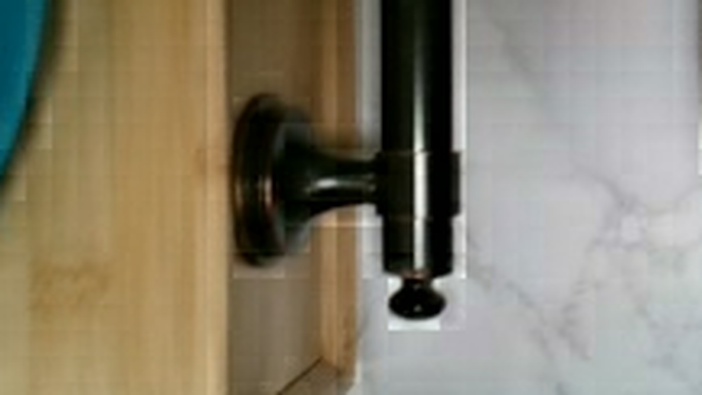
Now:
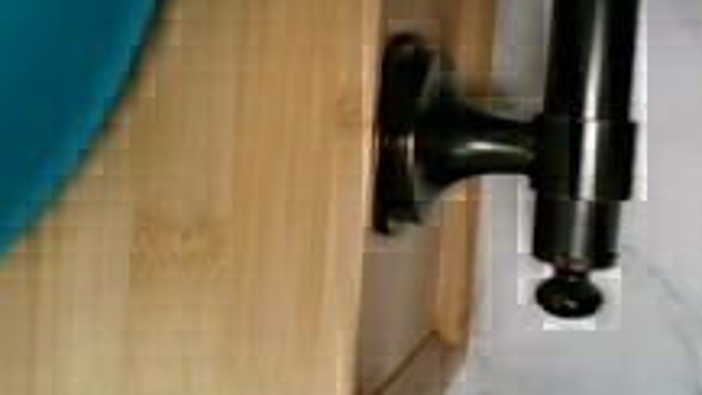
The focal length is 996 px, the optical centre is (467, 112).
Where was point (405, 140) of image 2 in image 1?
[263, 184]
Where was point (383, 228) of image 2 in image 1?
[251, 260]
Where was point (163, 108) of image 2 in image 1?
[50, 173]
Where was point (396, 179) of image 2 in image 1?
[257, 217]
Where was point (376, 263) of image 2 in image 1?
[247, 289]
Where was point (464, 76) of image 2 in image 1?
[330, 130]
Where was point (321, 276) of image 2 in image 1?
[193, 300]
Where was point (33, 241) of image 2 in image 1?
out of view
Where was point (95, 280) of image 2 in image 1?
[1, 324]
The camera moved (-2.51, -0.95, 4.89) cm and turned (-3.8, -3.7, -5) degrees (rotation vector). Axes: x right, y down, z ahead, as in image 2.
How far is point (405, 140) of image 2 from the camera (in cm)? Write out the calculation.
In image 1: (263, 184)
Lens distortion: small
Corrected for the turn = (263, 184) rotated by (3.8, 3.7, 5) degrees = (327, 102)
Parallax in x = 327 - 405 = -78 px
Pixels from centre = 327 - 467 = -140 px
Depth = (focal length * move right - pixels from centre * move ahead) / parallax = (996 * (-2.51) - (-140) * 4.89) / (-78) = (-2499.96 - (-684.6)) / (-78) = -1815.36 / (-78) = 23.3 cm
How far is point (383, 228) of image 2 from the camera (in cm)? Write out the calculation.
In image 1: (251, 260)
Lens distortion: small
Corrected for the turn = (251, 260) rotated by (3.8, 3.7, 5) degrees = (310, 176)
Parallax in x = 310 - 383 = -73 px
Pixels from centre = 310 - 467 = -157 px
Depth = (focal length * move right - pixels from centre * move ahead) / parallax = (996 * (-2.51) - (-157) * 4.89) / (-73) = (-2499.96 - (-767.73)) / (-73) = -1732.23 / (-73) = 23.7 cm
